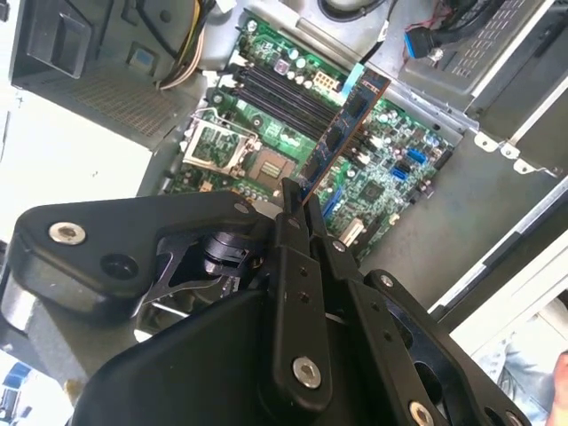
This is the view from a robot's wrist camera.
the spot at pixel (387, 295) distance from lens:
10.8 centimeters.
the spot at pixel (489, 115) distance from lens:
34.7 centimeters.
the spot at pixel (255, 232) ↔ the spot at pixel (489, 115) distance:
33.2 centimeters.
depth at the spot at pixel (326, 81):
32.4 centimeters.
